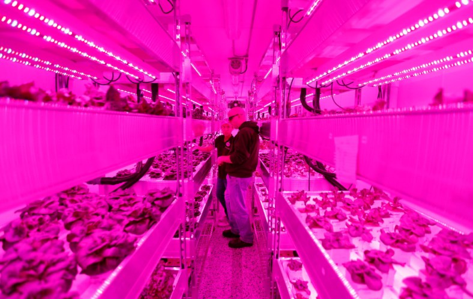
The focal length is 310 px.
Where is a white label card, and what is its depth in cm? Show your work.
Position in the image: (346, 157)
Endpoints: (346, 136), (346, 182)
Apparent size = 182 − 136 = 46 px
Real size ≈ 22.6 cm
Depth = focal length × real size / apparent size = 310 × 22.6 / 46 = 152.3 cm
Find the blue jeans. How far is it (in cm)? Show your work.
Position in the image: (238, 207)
Endpoints: (234, 177), (243, 241)
Apparent size = √((243 − 234)² + (241 − 177)²) = 65 px
Real size ≈ 85.7 cm
Depth = focal length × real size / apparent size = 310 × 85.7 / 65 = 408.7 cm
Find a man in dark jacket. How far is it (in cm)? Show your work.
Position in the image: (241, 177)
Endpoints: (237, 246), (243, 109)
Apparent size = √((243 − 237)² + (246 − 109)²) = 137 px
Real size ≈ 180.3 cm
Depth = focal length × real size / apparent size = 310 × 180.3 / 137 = 408.0 cm
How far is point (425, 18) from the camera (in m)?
1.348
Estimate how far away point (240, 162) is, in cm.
389.3
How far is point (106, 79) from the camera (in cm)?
261.7
